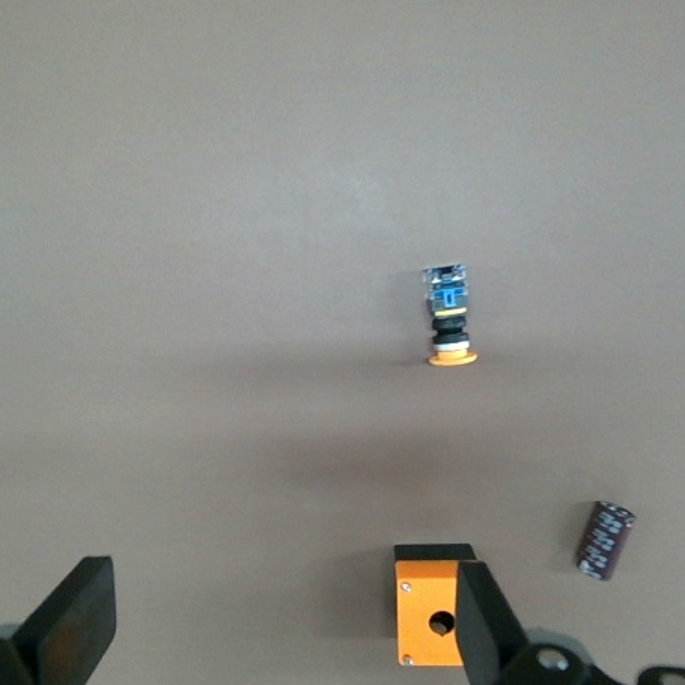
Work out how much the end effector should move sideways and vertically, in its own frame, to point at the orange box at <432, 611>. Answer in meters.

To line the gripper up with the orange box at <432, 611> in its own frame, it should move 0.098 meters right and 0.177 meters down.

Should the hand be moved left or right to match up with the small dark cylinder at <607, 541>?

Looks like right.

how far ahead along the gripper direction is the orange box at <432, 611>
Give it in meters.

Around 0.289 meters to go.

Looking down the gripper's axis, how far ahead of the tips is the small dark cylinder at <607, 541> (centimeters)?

31.1 centimeters forward.

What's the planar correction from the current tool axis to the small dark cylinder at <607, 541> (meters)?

The sideways and vertical offset from the gripper's axis to the small dark cylinder at <607, 541> is 0.249 meters right and 0.128 meters down.

